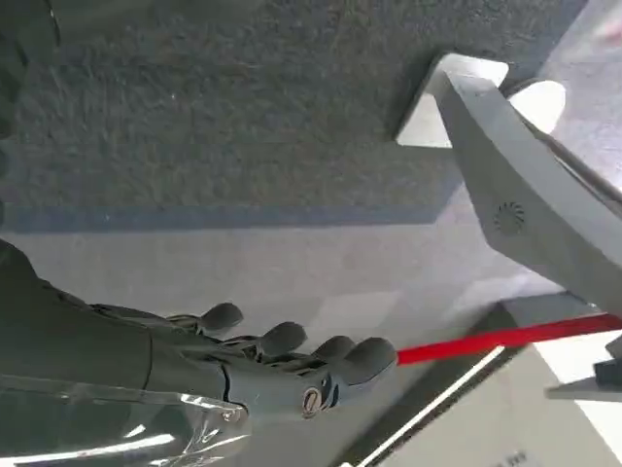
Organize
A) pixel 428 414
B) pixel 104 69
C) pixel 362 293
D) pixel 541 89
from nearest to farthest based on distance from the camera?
pixel 104 69 → pixel 541 89 → pixel 362 293 → pixel 428 414

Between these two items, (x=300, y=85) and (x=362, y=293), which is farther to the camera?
(x=362, y=293)

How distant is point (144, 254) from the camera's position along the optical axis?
1.56m

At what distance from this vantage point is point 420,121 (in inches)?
58.07

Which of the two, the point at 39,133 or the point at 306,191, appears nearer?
the point at 39,133

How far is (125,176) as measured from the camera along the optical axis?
127.2 centimetres

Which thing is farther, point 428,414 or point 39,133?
point 428,414

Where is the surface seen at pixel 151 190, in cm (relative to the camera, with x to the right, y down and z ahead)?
(-52.3, -14.2, 134.5)

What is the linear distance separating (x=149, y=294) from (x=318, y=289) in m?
0.84

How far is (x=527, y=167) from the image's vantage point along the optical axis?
114.0 cm

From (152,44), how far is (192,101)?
0.19 m

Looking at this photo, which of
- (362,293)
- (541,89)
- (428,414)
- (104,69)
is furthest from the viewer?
(428,414)

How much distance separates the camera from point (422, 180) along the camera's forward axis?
178.6 centimetres

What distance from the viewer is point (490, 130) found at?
1.22 metres

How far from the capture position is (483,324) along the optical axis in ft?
10.88

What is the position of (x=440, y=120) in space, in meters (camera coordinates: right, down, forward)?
(0.453, -0.398, 1.503)

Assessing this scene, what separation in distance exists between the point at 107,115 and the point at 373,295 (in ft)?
5.68

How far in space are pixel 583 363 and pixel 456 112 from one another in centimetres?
228.1

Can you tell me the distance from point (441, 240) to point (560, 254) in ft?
3.92

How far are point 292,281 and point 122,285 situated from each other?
773mm

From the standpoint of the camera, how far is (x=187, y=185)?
4.545 ft

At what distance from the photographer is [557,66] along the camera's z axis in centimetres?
154.8

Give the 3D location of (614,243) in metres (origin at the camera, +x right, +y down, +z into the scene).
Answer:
(0.681, 0.023, 0.976)
